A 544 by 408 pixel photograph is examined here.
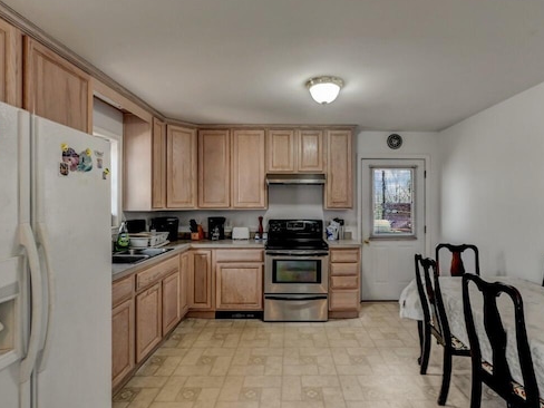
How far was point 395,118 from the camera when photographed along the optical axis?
3655 mm

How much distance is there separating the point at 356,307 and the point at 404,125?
7.74 ft

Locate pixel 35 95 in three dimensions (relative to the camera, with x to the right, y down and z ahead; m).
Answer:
(-1.32, -0.61, 1.86)

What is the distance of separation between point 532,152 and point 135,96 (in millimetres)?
3544

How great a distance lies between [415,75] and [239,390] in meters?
2.72

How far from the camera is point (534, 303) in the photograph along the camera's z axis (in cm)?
185

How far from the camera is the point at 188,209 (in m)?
3.99

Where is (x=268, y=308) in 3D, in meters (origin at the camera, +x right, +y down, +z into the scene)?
(-0.03, 1.20, 3.64)

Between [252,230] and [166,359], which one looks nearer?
[166,359]

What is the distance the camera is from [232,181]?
13.3 ft

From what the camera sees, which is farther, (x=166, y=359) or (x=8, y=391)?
(x=166, y=359)

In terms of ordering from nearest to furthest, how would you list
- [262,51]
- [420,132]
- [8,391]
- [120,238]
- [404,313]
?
1. [8,391]
2. [262,51]
3. [404,313]
4. [120,238]
5. [420,132]

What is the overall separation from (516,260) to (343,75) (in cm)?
224

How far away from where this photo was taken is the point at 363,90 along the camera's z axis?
108 inches

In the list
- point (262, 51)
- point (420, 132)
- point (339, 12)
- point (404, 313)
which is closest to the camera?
point (339, 12)

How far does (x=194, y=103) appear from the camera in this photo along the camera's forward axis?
319 centimetres

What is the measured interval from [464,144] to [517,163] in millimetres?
955

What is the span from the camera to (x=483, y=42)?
185 cm

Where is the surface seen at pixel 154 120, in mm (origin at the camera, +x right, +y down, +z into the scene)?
(-1290, -920, 3579)

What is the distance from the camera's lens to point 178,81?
2.64m

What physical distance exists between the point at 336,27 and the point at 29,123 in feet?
5.04

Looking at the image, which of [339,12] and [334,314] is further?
[334,314]

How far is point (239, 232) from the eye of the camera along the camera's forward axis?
4.11 metres
